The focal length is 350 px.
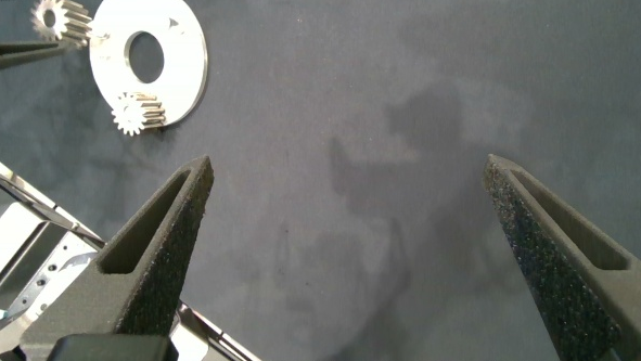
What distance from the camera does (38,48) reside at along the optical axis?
1.033 ft

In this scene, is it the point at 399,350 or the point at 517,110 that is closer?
the point at 517,110

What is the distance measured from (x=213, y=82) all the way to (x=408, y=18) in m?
0.189

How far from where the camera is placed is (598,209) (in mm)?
276

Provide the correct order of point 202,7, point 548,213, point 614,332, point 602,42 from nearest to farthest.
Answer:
1. point 614,332
2. point 548,213
3. point 602,42
4. point 202,7

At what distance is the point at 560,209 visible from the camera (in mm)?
98

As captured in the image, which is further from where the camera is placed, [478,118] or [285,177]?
[285,177]

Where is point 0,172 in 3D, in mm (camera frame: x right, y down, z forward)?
(-497, -12, 534)

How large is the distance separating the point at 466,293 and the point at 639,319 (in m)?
0.272

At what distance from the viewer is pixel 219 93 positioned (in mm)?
344

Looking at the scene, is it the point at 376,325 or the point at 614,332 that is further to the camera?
the point at 376,325

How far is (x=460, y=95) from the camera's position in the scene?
285mm

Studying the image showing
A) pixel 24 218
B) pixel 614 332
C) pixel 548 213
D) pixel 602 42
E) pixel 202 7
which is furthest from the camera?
pixel 24 218

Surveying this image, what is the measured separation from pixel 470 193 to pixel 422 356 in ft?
0.557

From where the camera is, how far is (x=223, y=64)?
13.24 inches

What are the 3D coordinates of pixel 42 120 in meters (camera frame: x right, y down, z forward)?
(-0.336, -0.072, 0.418)

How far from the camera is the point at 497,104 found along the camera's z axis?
0.916ft

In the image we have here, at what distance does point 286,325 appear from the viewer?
1.253 ft

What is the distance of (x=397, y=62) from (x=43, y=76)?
40.2 cm

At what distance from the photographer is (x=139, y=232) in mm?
89

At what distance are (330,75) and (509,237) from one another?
0.233 meters

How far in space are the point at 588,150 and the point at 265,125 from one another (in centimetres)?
26.8

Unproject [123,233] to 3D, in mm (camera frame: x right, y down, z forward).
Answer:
(-49, 13, 86)
